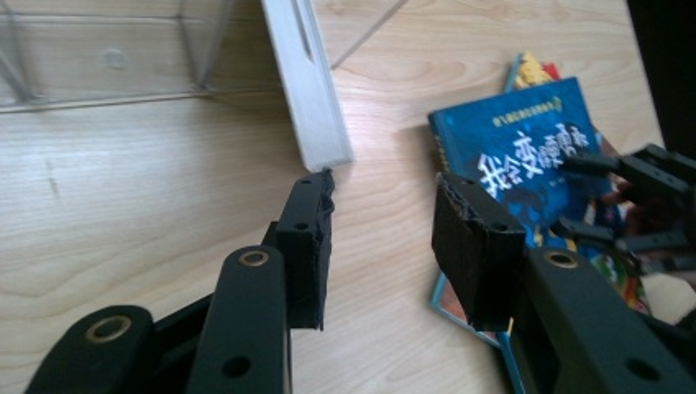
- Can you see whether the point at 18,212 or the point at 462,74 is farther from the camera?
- the point at 462,74
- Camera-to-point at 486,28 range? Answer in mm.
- 353 mm
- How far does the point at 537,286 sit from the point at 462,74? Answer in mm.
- 297 mm
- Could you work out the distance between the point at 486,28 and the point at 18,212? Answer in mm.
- 389 mm
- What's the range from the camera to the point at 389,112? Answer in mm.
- 279 mm
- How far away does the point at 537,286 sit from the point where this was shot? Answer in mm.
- 68 mm
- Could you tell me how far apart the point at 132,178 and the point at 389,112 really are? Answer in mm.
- 182 mm
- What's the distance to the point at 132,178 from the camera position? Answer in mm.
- 189 mm
